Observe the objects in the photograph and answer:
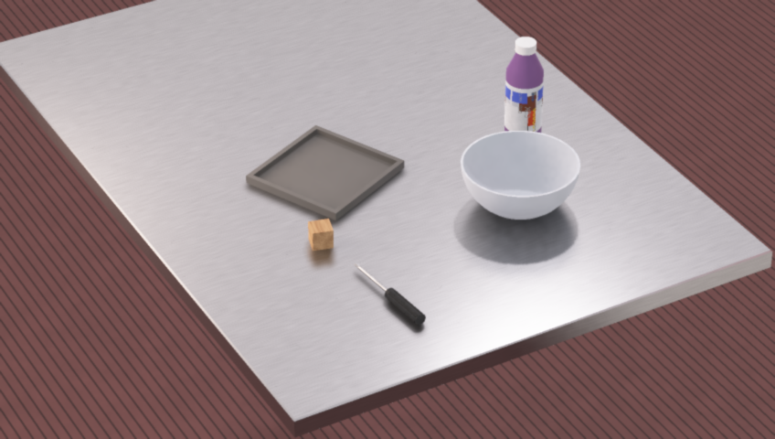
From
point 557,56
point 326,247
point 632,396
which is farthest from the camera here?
point 557,56

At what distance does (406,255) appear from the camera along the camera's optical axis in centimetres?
332.5

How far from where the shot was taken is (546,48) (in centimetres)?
536.3

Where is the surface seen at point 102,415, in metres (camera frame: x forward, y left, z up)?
(4.336, 0.505, -0.347)

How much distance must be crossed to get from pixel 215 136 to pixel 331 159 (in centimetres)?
18.3

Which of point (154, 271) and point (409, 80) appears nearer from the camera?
point (409, 80)

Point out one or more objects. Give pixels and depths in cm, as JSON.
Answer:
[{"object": "bowl", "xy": [520, 173], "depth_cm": 346.2}, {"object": "tray", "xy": [325, 172], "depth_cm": 348.6}]

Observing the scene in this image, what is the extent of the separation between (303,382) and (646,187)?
2.114 ft

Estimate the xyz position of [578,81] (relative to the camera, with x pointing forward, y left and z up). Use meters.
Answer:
(5.248, -0.409, 0.295)

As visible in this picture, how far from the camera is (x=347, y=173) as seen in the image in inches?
137.15

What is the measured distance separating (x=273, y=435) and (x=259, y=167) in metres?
0.928

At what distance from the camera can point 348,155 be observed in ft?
11.549

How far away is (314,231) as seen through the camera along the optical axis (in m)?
3.321

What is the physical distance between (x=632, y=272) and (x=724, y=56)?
6.963 feet

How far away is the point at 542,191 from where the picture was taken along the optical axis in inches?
135.43

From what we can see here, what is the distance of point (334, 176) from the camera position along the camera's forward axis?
347.6 centimetres

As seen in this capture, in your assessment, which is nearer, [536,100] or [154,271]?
[536,100]

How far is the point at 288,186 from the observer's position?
136.12 inches
